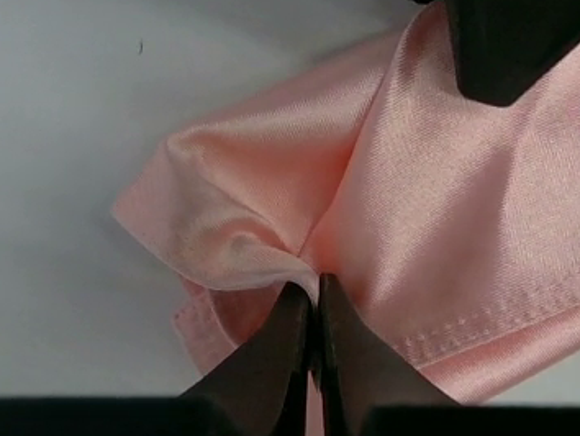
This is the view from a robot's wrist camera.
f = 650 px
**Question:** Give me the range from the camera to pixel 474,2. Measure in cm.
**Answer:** ~9.8 centimeters

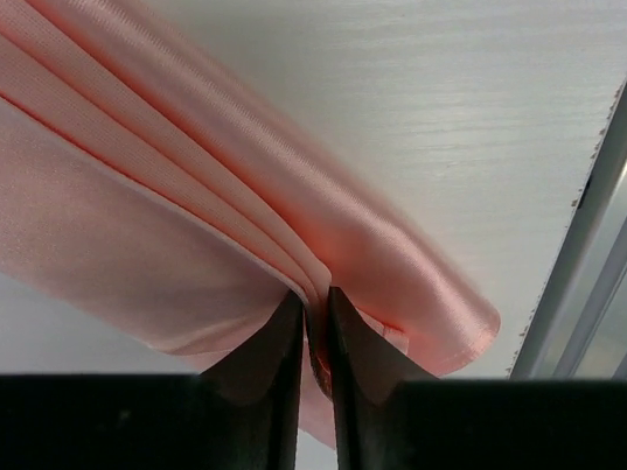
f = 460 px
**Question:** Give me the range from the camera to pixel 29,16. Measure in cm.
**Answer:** ~9.9 centimeters

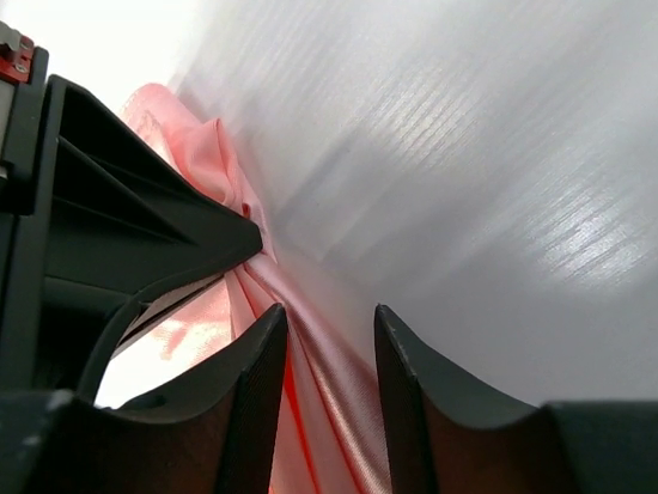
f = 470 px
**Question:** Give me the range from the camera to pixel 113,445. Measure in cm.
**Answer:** ~4.3 centimeters

